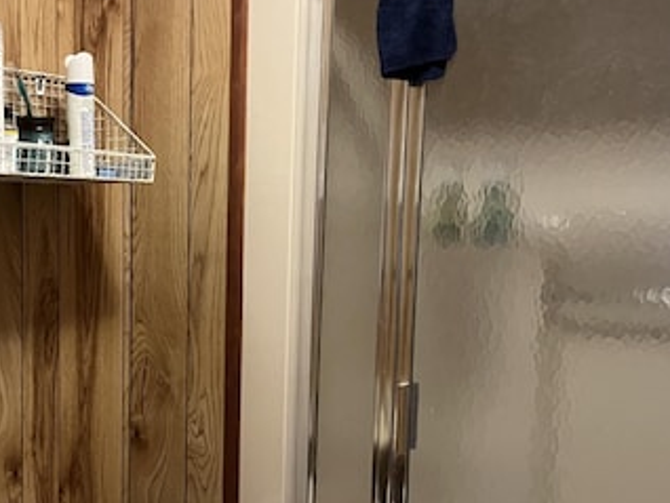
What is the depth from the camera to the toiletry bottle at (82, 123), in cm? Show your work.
Edges: (79, 51), (83, 177)
Actual span across the line of sight ≈ 21.0 cm
Span in pixels = √((83 − 79)² + (177 − 51)²) = 126 px
Focal length ≈ 1030 px
Distance from the camera = focal length × actual span ÷ span in pixels = 1030 × 21.0 ÷ 126 = 171.7 cm
